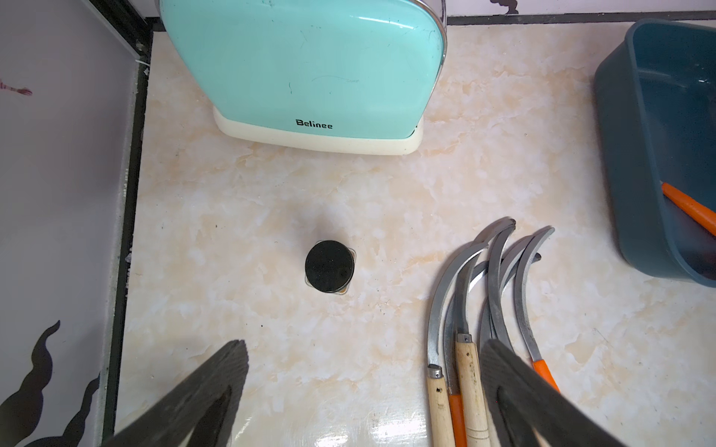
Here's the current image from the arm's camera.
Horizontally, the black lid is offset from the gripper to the left.
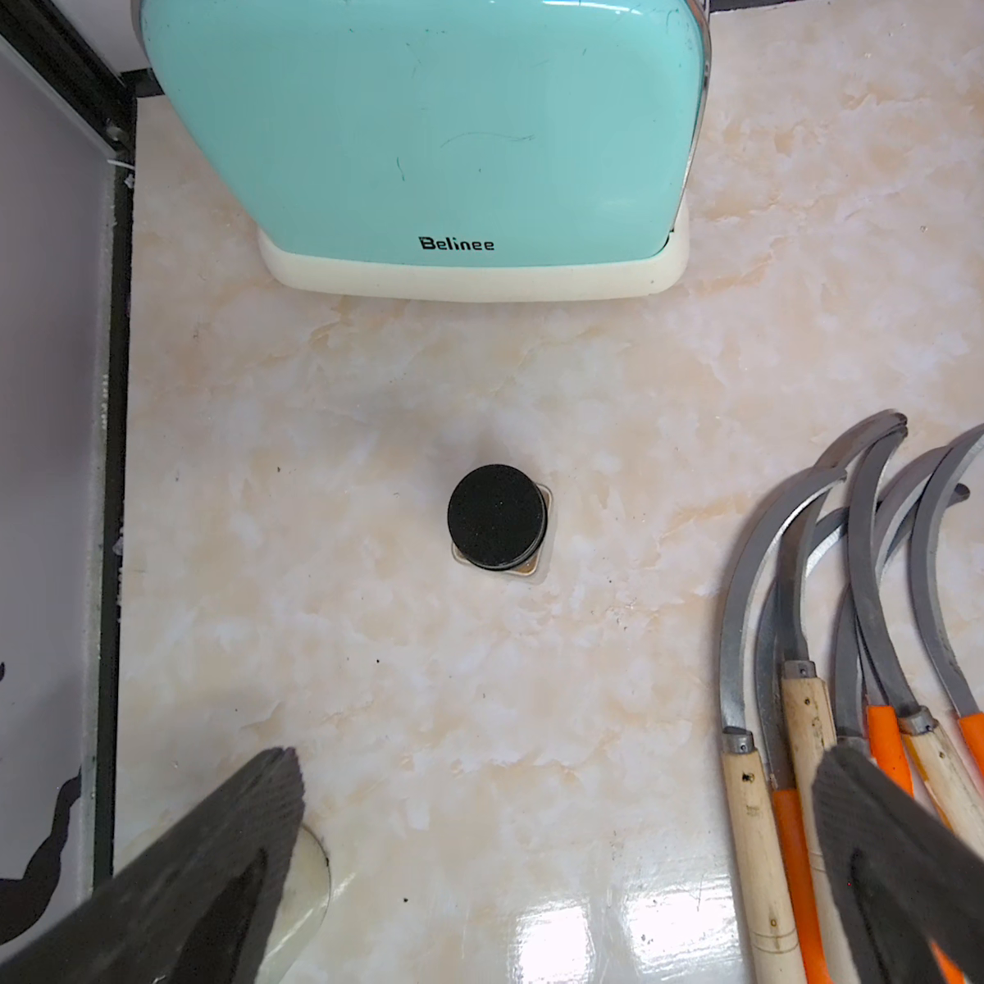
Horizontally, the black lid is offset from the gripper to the left.
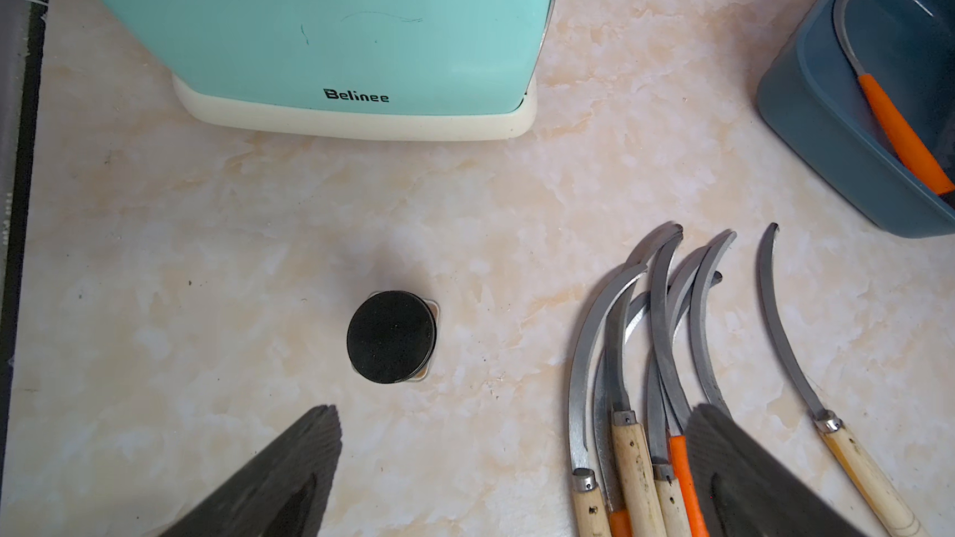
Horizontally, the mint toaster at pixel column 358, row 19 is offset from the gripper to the left.
